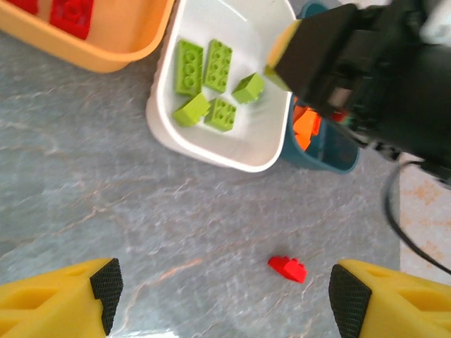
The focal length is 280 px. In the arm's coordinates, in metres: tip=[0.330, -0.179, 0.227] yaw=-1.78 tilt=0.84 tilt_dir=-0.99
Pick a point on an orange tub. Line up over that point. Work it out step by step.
Orange tub: at (127, 28)
Where the gripper would land: (90, 226)
Offset right in the image ≈ 0.029 m
Offset up in the image ≈ 0.210 m
Image right, in the arm's axes = (cos(yaw), sin(yaw)) = (cos(-1.78), sin(-1.78)) = (-0.208, -0.978)
Image up, in the arm's axes = (-sin(yaw), cos(yaw)) = (0.978, -0.208)
Move = offset right × image right + offset up × image up = 0.029 × (-0.208, -0.978) + 0.210 × (0.978, -0.208) = (0.199, -0.072) m
Target = tip + move = (0.330, -0.179) + (0.199, -0.072) = (0.529, -0.251) m
Length of the move = √(0.199² + (-0.072)²) = 0.212 m
Lined up before the move (within 0.02 m)? 0.212 ≥ 0.02, so no
